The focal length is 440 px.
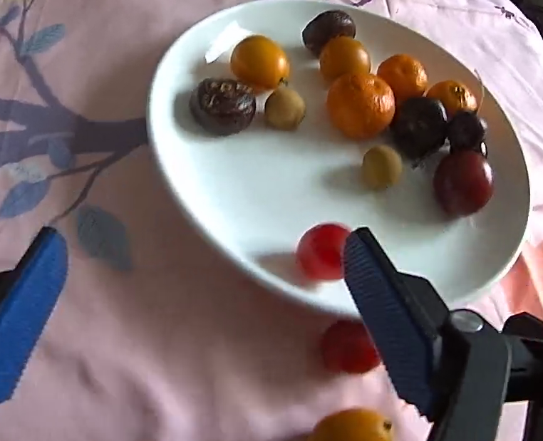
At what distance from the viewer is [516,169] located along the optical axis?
271 mm

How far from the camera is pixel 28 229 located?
20.8cm

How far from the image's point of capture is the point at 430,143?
0.887 feet

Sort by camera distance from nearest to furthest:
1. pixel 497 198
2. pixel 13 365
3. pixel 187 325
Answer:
pixel 13 365 < pixel 187 325 < pixel 497 198

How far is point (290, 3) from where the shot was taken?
310 mm

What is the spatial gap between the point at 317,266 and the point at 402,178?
105 millimetres

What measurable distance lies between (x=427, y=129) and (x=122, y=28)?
0.235 m

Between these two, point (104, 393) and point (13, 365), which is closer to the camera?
point (13, 365)

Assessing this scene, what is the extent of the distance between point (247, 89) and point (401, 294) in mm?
195

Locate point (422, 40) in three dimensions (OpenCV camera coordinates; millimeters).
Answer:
(128, -138, 321)

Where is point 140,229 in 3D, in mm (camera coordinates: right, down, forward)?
(-69, 6, 225)

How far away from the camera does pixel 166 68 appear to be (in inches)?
9.62

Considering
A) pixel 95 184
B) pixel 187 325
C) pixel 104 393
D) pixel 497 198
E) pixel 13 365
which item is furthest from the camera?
pixel 497 198

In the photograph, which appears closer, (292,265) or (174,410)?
(174,410)

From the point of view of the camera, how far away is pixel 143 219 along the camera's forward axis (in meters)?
0.229

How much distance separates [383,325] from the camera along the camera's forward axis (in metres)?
0.101

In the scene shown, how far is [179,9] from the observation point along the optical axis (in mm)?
320

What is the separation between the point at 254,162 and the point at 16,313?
189 mm

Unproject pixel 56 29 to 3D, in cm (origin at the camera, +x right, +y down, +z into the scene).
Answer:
(-16.6, -14.3, 28.5)

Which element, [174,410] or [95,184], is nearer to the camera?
[174,410]

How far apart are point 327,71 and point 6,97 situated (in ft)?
0.734

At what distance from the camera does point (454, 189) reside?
248mm

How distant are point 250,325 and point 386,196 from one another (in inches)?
4.58
